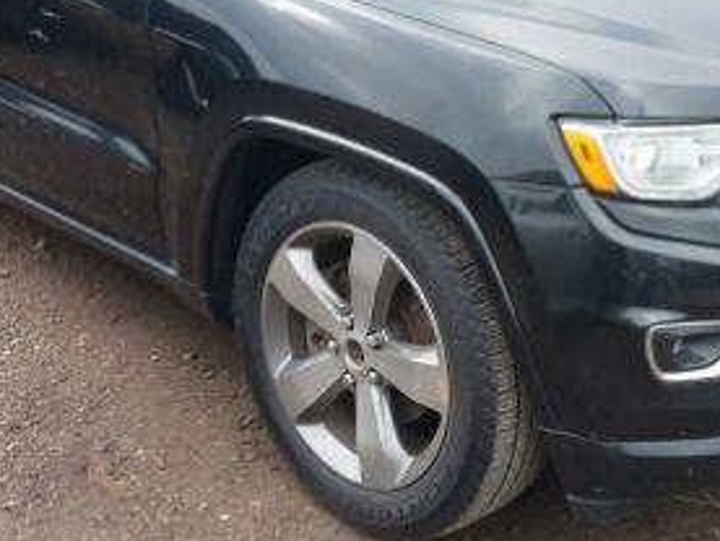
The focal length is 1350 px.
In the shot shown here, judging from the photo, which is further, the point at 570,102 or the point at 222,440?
the point at 222,440

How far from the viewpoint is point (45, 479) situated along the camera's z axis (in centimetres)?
331

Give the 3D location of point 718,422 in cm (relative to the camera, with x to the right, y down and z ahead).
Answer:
(65, 28, 247)

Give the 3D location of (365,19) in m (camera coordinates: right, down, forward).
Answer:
(0.01, -0.50, 2.67)

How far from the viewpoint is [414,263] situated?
2.65 meters

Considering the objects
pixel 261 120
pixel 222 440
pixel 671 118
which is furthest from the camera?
pixel 222 440

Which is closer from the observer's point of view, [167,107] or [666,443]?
[666,443]

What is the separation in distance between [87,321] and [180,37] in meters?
1.28

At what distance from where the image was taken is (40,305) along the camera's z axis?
413cm

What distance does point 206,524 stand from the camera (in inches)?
124

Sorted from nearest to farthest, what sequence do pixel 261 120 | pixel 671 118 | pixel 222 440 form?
pixel 671 118 → pixel 261 120 → pixel 222 440

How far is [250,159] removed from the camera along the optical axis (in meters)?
3.03

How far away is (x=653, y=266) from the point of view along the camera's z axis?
235 centimetres

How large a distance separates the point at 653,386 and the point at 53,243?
8.57ft

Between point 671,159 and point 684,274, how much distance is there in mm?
206

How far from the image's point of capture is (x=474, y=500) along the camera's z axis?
2750 millimetres

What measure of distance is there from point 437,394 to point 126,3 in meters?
1.19

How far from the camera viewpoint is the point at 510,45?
2492 millimetres

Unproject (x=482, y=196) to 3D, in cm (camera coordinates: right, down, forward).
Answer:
(22, -14, 247)

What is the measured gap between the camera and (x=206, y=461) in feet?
11.0

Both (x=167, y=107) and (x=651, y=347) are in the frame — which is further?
(x=167, y=107)

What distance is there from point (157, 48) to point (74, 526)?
1104mm

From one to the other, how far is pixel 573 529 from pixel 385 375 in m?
0.61
